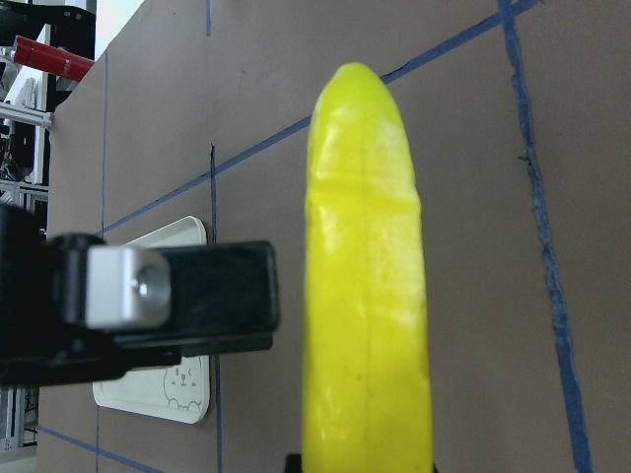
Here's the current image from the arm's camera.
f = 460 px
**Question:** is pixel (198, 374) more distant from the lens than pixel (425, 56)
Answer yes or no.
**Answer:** Yes.

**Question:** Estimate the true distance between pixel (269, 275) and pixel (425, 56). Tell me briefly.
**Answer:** Somewhere around 321 mm.

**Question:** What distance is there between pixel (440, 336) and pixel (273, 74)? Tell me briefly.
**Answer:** It's about 351 mm.

